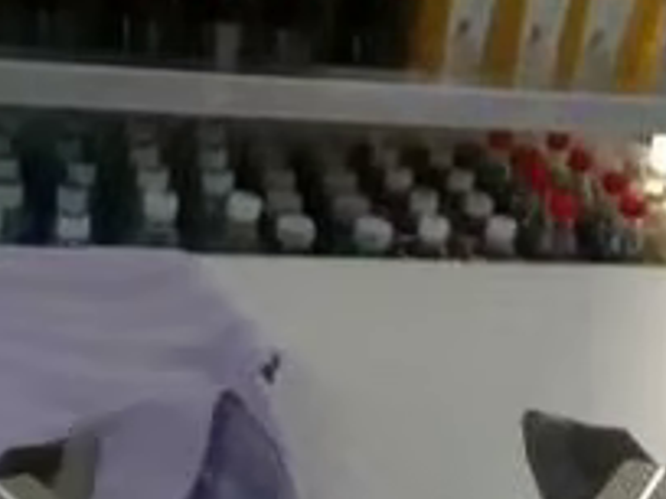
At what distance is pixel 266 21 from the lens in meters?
0.992

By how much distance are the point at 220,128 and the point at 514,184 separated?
13.35 inches

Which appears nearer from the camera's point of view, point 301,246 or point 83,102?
point 83,102

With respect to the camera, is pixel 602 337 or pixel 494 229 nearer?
pixel 602 337

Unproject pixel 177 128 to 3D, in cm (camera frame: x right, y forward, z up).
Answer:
(-17.9, 121.4, 13.9)

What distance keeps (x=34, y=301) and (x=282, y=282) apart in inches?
4.23

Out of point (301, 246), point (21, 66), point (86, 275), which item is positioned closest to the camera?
point (86, 275)

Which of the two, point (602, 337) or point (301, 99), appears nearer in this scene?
point (602, 337)

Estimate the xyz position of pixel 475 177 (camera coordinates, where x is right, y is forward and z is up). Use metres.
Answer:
(0.161, 1.230, 0.083)

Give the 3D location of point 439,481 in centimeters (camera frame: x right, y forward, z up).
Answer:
(3.4, 35.0, -7.4)

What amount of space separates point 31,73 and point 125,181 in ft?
0.657

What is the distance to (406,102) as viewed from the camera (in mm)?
1013

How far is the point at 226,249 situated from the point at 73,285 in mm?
614

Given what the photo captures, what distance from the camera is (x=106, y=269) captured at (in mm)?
448

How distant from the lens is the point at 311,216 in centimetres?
116.7

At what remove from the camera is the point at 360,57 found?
1.030 m

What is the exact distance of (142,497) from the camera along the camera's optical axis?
316mm

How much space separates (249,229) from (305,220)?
64mm

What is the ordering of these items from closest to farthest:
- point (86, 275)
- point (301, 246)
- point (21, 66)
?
point (86, 275) < point (21, 66) < point (301, 246)

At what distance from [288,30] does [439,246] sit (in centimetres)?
26.7

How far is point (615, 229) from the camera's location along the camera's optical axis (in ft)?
3.714

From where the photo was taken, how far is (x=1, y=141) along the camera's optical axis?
3.744ft

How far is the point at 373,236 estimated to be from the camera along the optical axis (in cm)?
107.9
